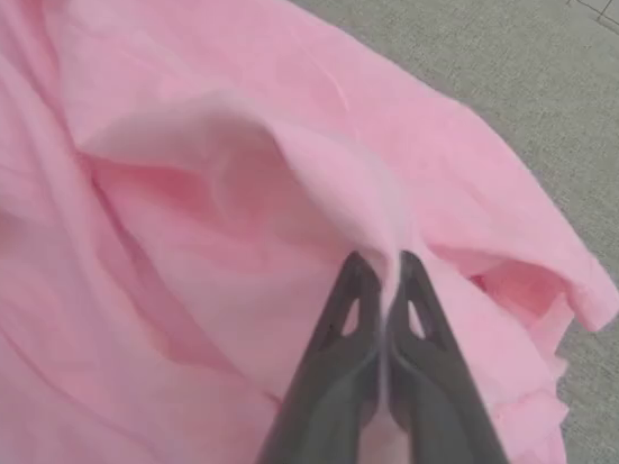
Operator: Compute the depth of the spot at pixel 93,273 in camera coordinates. I need it in inches. Round it. Spell it out.
Robot: six inches
Operator: Can you measure the spot at pixel 132,461 to the spot at pixel 156,174 in inches? Round it. Spell it out.
Robot: three inches
Operator: Give me the range from the camera to the spot at pixel 34,162. I need it in inches. Round it. Spell it out.
Robot: six inches
Operator: Tell me if the spot at pixel 162,456 is beyond 8 inches from the camera.
Robot: no
